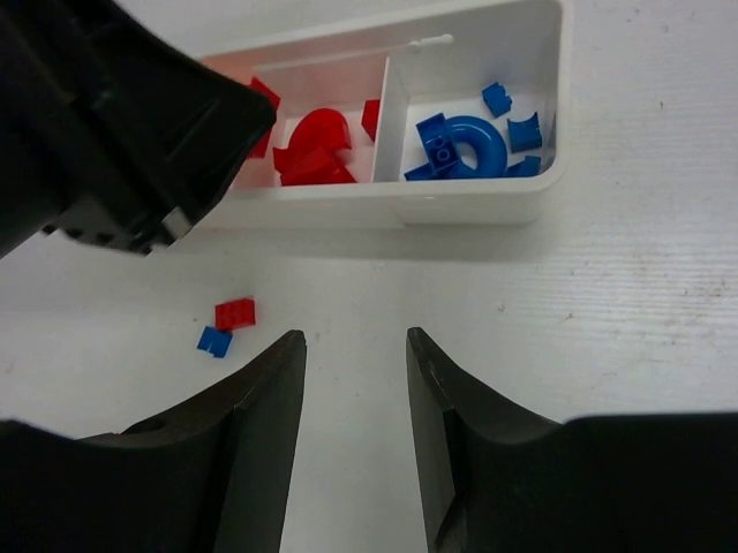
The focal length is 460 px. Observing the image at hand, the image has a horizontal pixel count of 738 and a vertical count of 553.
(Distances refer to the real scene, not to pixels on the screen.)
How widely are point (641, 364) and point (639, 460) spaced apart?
7.96 inches

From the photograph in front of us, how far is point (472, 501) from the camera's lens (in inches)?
2.18

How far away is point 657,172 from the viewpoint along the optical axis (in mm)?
219

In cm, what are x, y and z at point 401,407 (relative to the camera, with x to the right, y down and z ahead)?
(1.6, 6.7, 23.8)

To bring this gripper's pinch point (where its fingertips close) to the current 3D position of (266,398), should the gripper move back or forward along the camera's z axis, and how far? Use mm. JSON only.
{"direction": "back", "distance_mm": 56}

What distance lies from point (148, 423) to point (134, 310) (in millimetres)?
280

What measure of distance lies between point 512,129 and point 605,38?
2.93 inches

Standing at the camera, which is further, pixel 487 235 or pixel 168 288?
pixel 168 288

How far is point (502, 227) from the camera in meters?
0.241

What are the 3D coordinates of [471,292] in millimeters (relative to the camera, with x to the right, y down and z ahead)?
(52, 6, 239)

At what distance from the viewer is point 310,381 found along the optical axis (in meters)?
0.261

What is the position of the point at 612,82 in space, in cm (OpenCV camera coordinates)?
(12.7, -10.4, 23.7)

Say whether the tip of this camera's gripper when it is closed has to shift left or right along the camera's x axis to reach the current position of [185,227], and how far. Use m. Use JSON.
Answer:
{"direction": "left", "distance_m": 0.056}

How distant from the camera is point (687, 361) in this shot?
19.7 centimetres

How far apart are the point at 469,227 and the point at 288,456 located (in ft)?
0.550

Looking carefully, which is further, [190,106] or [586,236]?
[586,236]

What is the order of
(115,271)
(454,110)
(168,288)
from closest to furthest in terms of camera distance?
(454,110)
(168,288)
(115,271)

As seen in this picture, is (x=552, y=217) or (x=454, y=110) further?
(x=454, y=110)

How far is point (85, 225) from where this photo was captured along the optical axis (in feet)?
0.470

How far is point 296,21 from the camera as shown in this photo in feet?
1.087

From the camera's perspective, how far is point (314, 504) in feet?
0.798

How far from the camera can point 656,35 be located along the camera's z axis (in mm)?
235

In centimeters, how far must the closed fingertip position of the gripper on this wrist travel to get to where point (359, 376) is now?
10.8

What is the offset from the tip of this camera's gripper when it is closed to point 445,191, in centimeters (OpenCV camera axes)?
(3.6, -5.6, 4.0)

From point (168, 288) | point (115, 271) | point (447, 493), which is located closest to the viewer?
point (447, 493)

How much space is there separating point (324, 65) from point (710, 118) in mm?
198

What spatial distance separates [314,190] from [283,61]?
98mm
